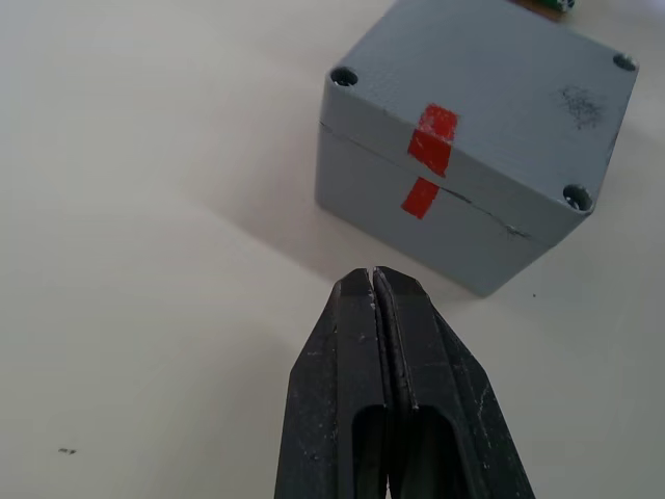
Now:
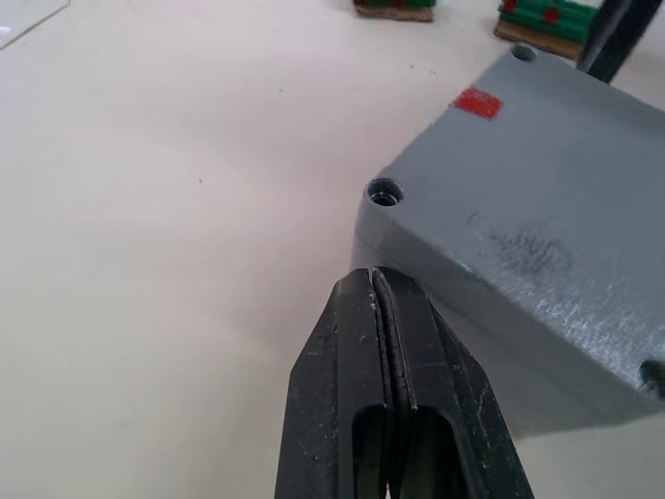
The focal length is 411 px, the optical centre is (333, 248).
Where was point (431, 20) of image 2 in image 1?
out of view
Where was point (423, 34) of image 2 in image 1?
out of view
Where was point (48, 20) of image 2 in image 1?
out of view
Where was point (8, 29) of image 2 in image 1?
out of view
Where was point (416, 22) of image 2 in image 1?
out of view
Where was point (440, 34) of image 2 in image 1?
out of view
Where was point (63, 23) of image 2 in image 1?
out of view
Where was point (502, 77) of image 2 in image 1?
out of view
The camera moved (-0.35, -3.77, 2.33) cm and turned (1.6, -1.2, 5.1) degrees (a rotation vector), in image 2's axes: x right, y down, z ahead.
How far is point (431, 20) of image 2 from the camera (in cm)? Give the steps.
In image 1: out of view, so can't triangulate
Estimated depth: about 21.5 cm
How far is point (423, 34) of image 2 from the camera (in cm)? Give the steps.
In image 1: out of view, so can't triangulate
Estimated depth: about 21.2 cm
